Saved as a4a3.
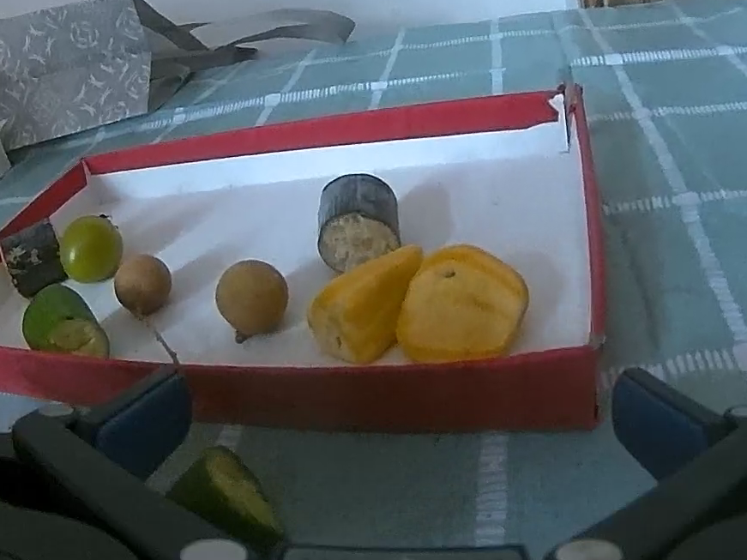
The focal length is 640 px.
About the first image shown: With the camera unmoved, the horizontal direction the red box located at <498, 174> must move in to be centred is left.
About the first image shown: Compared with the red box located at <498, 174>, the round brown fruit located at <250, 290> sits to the left in the photo.
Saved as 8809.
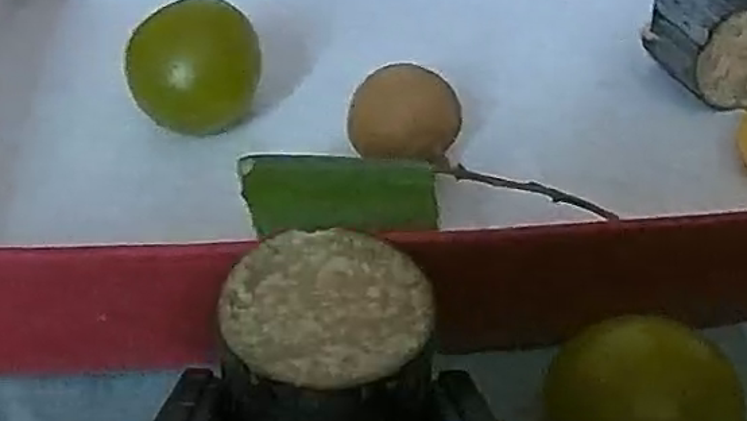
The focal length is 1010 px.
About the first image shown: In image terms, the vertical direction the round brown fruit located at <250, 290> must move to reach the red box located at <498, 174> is up.
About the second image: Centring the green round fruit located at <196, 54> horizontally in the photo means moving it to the right.
